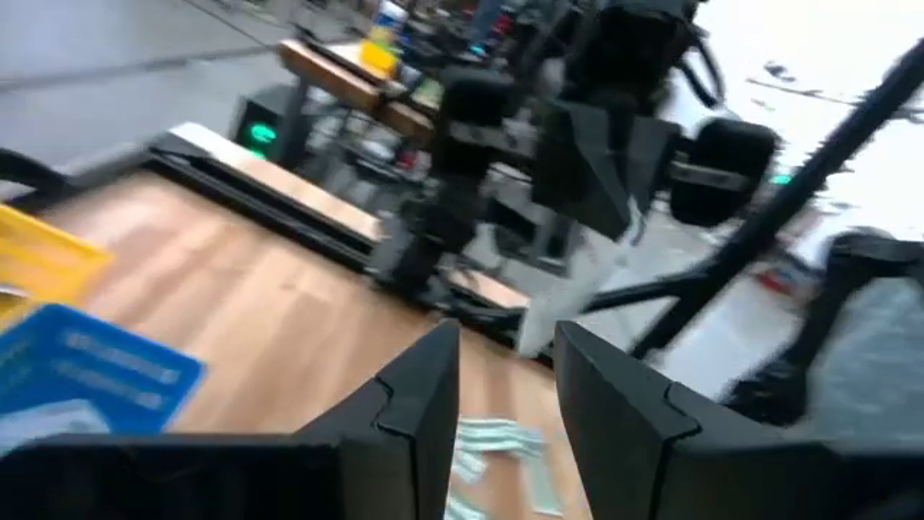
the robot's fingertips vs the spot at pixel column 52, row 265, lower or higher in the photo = Lower.
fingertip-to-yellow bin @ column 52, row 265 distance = 0.433 m.
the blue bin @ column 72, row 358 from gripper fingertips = 0.368 m.
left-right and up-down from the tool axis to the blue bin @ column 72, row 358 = Left by 0.291 m / down by 0.121 m.
